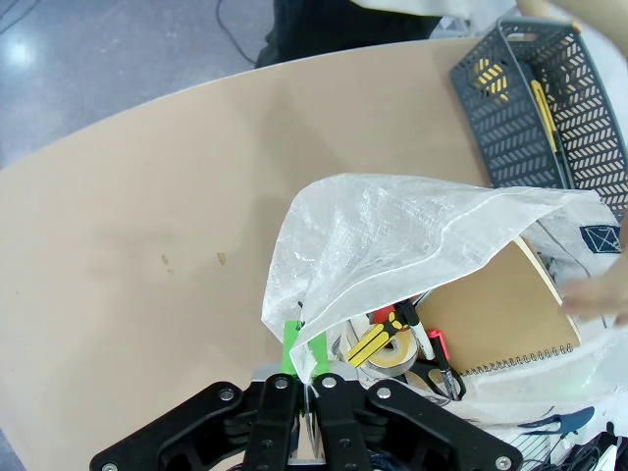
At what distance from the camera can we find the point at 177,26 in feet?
3.71

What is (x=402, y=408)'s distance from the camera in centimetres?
9.4

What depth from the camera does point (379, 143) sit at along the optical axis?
413mm

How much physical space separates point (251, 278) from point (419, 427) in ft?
0.98

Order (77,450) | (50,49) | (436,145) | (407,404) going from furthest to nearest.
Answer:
(50,49)
(436,145)
(77,450)
(407,404)

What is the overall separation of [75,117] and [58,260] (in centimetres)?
108.7

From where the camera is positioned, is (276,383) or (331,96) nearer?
(276,383)

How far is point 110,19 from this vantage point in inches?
41.60

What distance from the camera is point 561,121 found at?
470 mm

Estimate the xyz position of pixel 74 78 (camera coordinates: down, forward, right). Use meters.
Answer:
(-0.682, 1.023, -0.961)

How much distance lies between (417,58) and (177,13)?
122.4 cm

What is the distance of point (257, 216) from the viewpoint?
37.3 centimetres

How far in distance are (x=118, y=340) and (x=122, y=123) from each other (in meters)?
0.24

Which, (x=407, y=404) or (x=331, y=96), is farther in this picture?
(x=331, y=96)

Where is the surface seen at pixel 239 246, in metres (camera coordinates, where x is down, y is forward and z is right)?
(-0.008, 0.367, -0.086)

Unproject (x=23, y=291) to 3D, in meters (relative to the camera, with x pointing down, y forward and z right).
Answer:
(0.043, 0.298, -0.336)

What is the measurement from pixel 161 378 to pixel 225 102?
12.29 inches

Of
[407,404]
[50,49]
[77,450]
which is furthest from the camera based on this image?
[50,49]

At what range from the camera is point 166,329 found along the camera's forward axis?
343 millimetres

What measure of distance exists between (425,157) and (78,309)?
17.75 inches

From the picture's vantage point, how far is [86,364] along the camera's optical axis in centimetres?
31.6

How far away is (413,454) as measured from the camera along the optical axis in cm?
9.2

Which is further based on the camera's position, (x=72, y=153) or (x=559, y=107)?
(x=559, y=107)
